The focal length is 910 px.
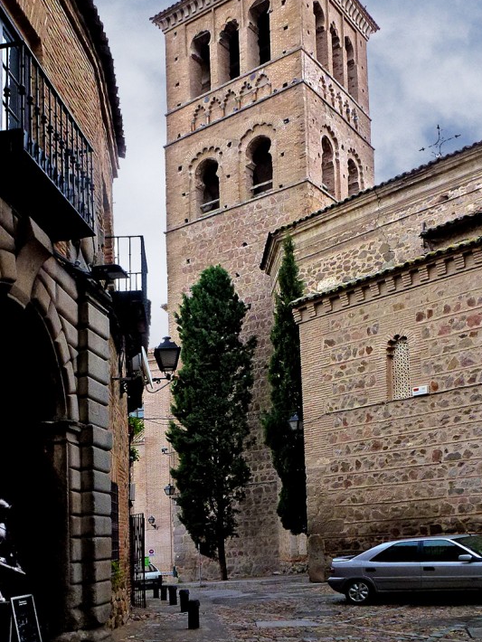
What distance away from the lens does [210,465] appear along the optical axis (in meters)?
29.9

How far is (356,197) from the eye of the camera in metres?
25.9

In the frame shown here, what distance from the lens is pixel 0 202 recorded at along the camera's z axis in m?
7.76

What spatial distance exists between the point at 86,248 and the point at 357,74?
104 ft

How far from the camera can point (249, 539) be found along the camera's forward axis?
101ft

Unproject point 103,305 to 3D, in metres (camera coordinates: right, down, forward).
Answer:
(-1.67, -0.19, 11.00)

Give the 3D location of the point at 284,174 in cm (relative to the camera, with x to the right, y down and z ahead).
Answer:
(161, -547, 3364)

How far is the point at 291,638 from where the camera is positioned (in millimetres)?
11269

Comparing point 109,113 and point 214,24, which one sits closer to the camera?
point 109,113

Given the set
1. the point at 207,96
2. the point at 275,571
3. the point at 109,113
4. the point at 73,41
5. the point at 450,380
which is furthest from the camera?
the point at 207,96

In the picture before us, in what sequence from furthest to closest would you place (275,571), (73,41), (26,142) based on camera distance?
1. (275,571)
2. (73,41)
3. (26,142)

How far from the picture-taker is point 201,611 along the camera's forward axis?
15.9m

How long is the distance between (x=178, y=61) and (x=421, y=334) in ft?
79.8

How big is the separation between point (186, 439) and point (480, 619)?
18317 mm

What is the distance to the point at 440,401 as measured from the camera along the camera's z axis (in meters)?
17.9

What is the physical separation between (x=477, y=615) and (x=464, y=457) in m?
4.41

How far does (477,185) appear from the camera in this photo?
912 inches

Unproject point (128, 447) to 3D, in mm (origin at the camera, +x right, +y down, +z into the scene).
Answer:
(-2018, 2265, 16351)

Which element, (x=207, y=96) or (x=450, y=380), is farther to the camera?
(x=207, y=96)

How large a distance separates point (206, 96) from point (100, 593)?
30.3 m

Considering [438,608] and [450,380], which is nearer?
[438,608]

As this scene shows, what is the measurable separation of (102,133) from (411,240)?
13068 mm

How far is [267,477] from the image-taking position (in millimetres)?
30526
